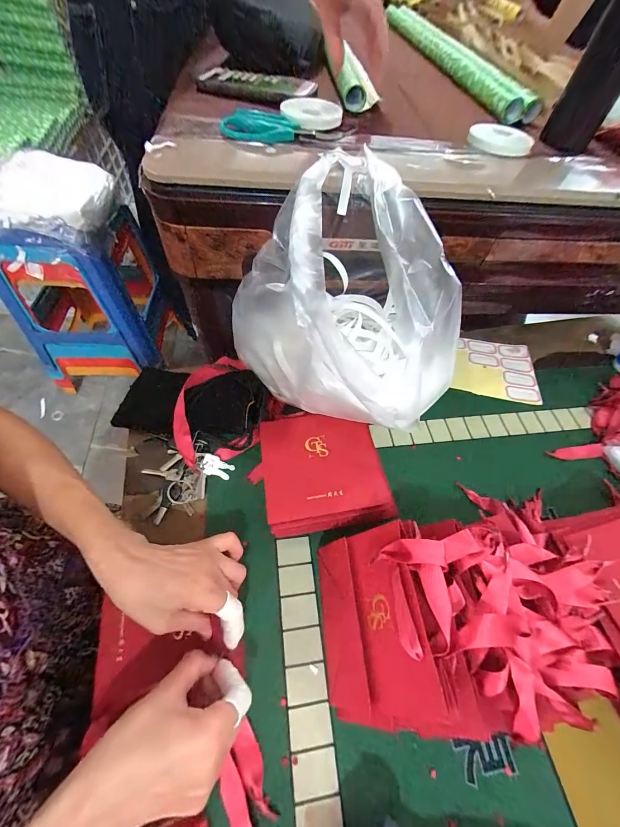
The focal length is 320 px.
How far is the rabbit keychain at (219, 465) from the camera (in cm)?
43.2
